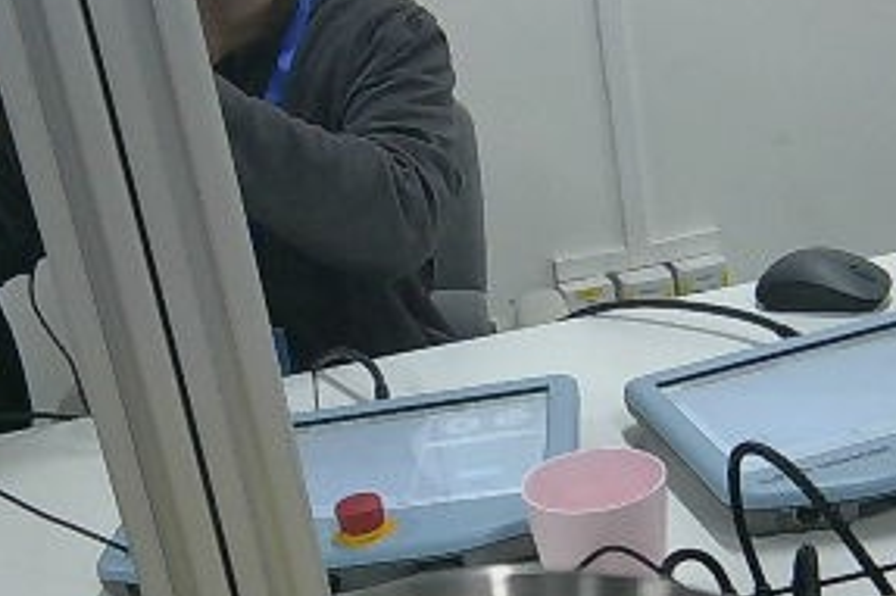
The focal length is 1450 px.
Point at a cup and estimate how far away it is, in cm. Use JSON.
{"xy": [597, 494], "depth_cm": 76.6}
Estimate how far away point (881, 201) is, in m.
2.522
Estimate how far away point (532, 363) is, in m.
1.140
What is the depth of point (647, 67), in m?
2.397
